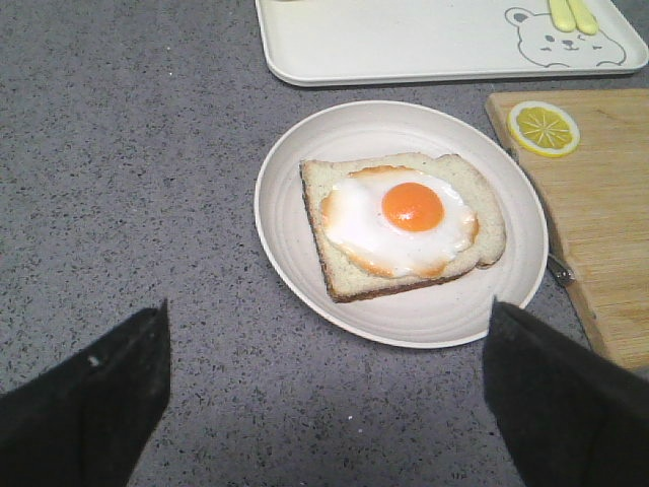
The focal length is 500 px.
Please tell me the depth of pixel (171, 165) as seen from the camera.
36.1cm
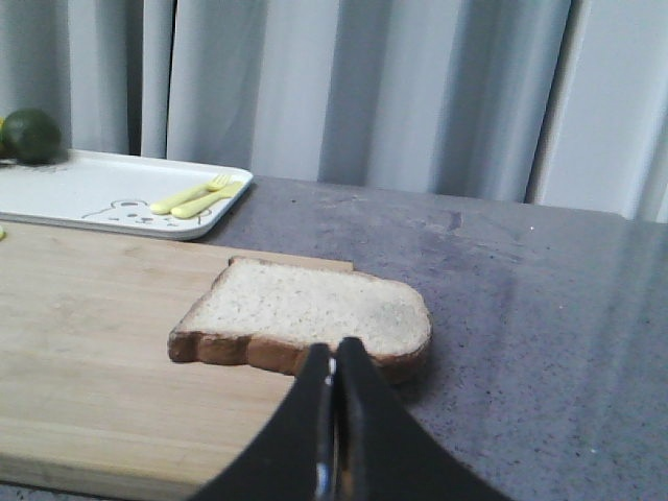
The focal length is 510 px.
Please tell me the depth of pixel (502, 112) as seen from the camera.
74.1cm
